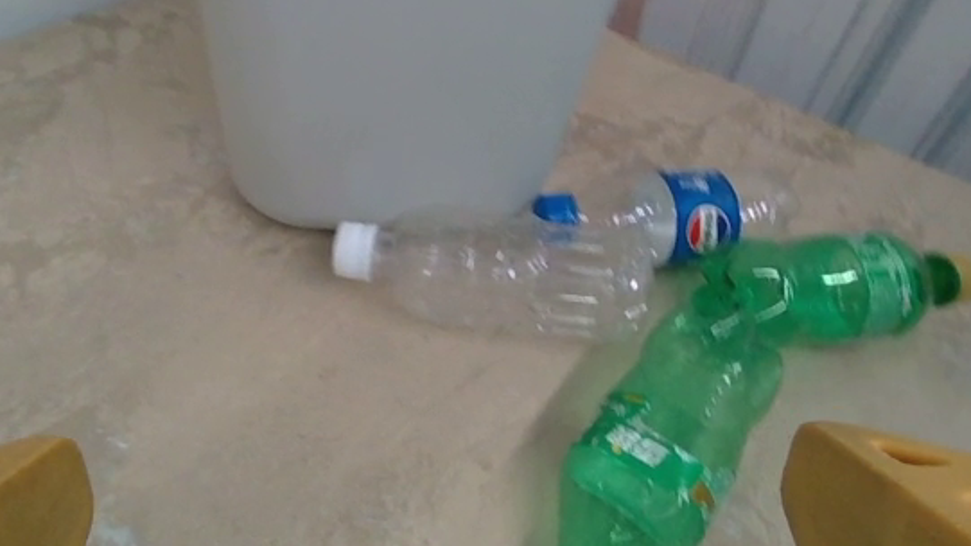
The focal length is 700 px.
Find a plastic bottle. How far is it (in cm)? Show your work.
Location: (524, 275)
Opposite edges: (332, 258), (648, 286)
Apparent size = √((648 − 332)² + (286 − 258)²) = 317 px
Physical size ≈ 16.2 cm
Depth = focal length × physical size / apparent size = 700 × 16.2 / 317 = 35.8 cm
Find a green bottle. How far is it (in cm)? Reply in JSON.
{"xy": [648, 476], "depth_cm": 27.5}
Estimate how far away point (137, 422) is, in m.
0.32
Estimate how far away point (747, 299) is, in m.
0.36
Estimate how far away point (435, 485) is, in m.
0.32
